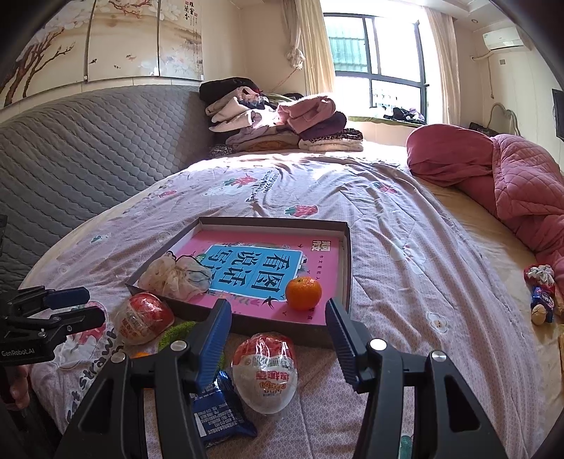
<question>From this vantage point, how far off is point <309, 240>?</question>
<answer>approx. 37.3 cm</answer>
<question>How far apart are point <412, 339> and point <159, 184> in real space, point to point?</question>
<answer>approx. 97.3 cm</answer>
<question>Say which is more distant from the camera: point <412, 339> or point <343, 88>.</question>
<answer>point <343, 88></answer>
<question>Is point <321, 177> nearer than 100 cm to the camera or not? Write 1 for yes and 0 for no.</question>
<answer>1</answer>
